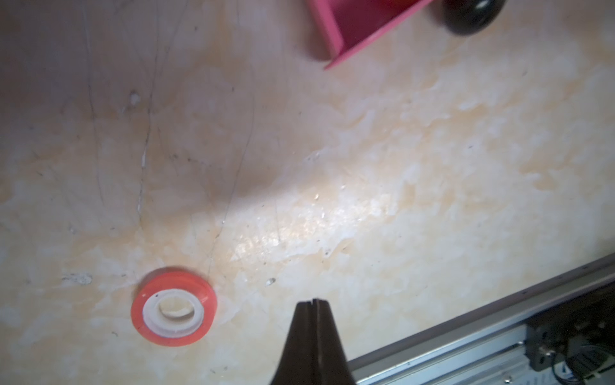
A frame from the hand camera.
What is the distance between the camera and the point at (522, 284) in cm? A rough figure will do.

22 centimetres

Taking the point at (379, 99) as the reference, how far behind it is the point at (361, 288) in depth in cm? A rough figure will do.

4 centimetres

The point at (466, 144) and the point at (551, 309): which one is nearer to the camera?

the point at (466, 144)

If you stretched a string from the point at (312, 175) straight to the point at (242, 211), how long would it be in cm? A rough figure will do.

5 centimetres

